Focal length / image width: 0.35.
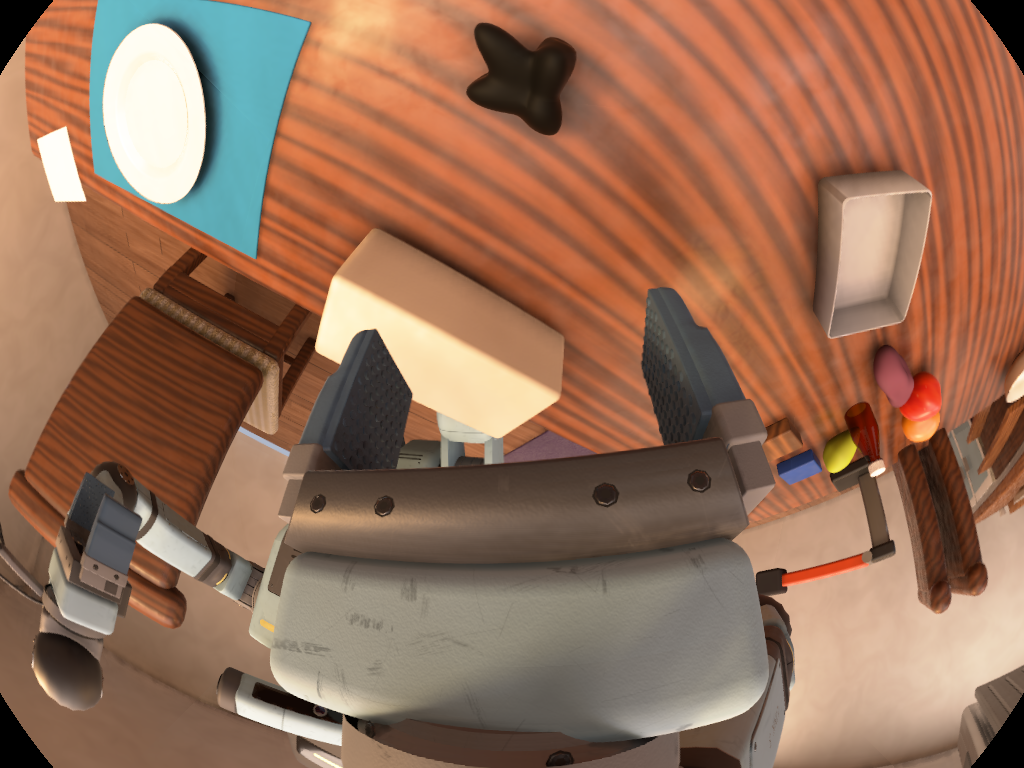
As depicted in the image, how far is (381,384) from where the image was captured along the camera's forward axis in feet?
0.405

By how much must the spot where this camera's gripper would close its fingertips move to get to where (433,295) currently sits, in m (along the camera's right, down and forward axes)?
(-0.078, -0.073, 0.210)

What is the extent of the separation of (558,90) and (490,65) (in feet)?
0.165

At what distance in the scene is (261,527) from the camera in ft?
9.451

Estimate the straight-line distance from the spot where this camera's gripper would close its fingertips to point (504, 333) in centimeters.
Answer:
24.5

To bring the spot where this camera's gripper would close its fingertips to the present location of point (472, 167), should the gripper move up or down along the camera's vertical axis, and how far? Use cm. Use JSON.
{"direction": "up", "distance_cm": 18.3}

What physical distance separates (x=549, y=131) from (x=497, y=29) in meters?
0.091

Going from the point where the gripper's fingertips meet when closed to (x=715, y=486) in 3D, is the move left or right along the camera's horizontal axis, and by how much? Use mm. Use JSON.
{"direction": "right", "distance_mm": 36}

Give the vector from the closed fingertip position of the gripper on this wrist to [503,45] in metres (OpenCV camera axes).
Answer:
(-0.007, -0.203, 0.028)

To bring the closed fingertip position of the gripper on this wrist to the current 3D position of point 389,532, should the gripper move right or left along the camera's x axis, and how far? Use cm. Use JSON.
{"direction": "left", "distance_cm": 2.5}

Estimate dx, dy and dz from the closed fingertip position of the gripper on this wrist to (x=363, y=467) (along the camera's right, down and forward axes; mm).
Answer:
(-48, 40, -26)

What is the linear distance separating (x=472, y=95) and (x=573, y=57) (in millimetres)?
78

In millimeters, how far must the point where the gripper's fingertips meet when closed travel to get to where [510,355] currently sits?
232

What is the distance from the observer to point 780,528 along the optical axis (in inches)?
118.39

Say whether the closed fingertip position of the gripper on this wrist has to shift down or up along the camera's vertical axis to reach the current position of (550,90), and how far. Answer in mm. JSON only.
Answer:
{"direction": "up", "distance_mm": 186}

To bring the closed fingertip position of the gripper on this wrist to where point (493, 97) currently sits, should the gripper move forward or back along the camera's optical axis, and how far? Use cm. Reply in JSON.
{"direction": "forward", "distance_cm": 6.7}

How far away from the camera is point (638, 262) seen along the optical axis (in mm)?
341

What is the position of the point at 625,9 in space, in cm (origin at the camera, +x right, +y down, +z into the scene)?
(8.4, -27.9, 15.4)

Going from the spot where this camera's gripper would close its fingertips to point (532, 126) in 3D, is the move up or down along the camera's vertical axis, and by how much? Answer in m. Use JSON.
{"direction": "up", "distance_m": 0.179}

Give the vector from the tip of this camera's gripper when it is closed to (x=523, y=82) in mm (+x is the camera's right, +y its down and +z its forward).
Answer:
(7, -195, 58)
